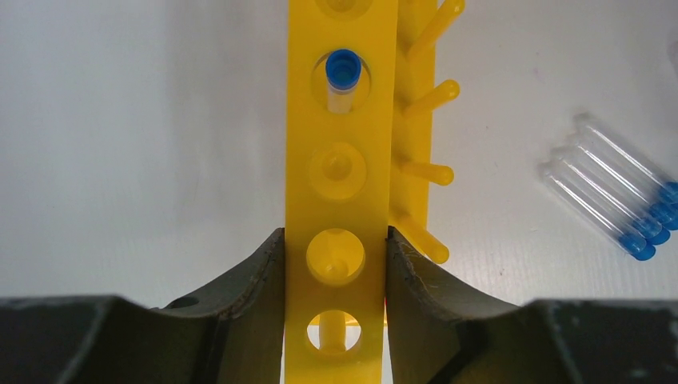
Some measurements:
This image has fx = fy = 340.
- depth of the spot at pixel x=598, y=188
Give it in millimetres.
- ~220 mm.
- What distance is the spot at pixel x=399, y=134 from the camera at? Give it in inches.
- ~7.7 in.
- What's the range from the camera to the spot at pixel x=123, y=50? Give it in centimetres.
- ~20.6 cm.
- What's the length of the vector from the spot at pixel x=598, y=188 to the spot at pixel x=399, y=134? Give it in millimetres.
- ~139 mm.
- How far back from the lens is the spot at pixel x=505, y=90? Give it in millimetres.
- ~213 mm.
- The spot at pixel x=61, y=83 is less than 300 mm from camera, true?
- Yes.
